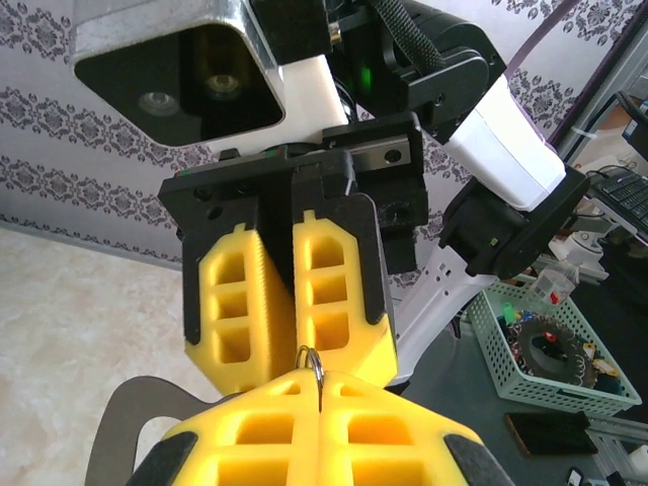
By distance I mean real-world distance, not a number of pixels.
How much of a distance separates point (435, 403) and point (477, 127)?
56.0 centimetres

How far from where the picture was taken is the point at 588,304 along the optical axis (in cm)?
118.7

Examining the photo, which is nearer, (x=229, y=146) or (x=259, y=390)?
(x=259, y=390)

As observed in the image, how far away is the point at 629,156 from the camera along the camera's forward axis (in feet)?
2.665

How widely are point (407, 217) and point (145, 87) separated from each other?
106 millimetres

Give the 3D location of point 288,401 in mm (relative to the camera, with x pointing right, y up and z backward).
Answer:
(-6, -29, -75)

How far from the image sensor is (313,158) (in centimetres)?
13.7

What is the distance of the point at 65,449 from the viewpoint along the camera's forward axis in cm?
47.6

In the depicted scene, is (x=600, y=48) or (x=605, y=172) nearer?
(x=600, y=48)

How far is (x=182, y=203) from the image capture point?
14.7cm

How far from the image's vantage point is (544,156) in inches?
13.29

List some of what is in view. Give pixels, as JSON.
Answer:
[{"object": "keyring", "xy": [311, 361]}]

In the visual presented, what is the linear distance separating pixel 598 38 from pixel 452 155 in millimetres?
499

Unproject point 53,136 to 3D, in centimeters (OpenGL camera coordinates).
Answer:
(-46.6, 19.4, -69.5)

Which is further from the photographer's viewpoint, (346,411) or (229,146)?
(229,146)

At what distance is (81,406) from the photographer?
520mm

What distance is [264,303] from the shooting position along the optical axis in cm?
12.1

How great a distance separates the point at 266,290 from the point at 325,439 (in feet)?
0.220
